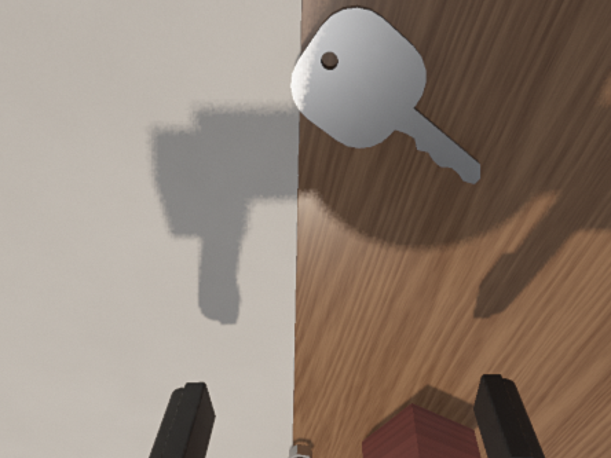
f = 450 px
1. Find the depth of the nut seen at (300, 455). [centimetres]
19.6 centimetres.
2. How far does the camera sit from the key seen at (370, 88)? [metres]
0.107 metres.
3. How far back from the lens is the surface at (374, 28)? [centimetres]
10.0 centimetres.
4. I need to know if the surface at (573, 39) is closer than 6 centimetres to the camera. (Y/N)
N.
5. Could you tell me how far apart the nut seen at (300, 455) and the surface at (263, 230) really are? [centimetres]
11.9 centimetres.
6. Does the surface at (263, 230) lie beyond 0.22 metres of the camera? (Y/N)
N.
